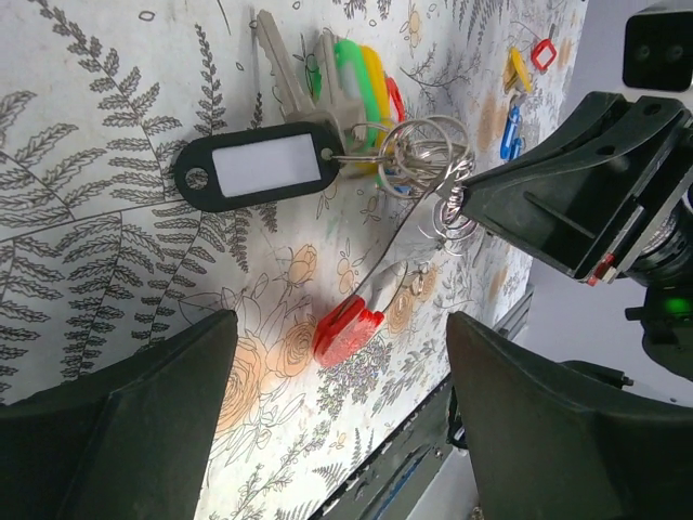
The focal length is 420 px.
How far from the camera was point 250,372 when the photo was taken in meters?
0.167

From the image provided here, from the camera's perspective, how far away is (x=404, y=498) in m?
0.375

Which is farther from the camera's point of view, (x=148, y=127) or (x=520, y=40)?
(x=520, y=40)

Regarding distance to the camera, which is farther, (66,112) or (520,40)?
(520,40)

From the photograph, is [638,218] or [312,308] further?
[638,218]

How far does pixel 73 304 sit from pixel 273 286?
0.074 meters

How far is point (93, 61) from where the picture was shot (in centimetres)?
9.5

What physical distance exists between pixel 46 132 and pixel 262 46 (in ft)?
0.235

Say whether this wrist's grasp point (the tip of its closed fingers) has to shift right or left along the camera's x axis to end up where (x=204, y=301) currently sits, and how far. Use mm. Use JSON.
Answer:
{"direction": "left", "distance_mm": 44}

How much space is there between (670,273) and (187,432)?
0.306m

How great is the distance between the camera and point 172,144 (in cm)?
11.6

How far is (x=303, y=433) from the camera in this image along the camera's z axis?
8.31 inches

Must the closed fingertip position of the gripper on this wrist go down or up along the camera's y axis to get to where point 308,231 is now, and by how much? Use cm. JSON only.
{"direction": "up", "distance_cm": 3.3}

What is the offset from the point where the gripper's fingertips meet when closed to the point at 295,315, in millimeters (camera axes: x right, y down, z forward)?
(-20, 3, 34)

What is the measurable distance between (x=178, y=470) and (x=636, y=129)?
24.5 cm

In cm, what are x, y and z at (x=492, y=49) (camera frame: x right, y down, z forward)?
(10.6, -16.1, 31.0)

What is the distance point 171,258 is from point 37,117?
0.048 m

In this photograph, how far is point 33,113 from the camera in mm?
88

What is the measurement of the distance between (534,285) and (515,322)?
0.114 meters

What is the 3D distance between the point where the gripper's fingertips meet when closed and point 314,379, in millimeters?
71

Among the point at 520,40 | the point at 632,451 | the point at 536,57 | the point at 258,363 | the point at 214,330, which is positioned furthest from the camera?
the point at 536,57

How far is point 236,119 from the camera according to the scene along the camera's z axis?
0.133 metres

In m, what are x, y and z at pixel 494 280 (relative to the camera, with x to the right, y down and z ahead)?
(0.169, 0.016, 0.492)

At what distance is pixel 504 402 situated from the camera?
0.311 feet

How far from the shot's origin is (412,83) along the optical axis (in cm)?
22.2

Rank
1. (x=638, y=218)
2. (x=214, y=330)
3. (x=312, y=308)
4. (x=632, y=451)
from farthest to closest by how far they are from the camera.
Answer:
(x=638, y=218), (x=312, y=308), (x=214, y=330), (x=632, y=451)

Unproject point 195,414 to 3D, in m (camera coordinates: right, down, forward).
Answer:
(-0.040, 0.038, 0.108)
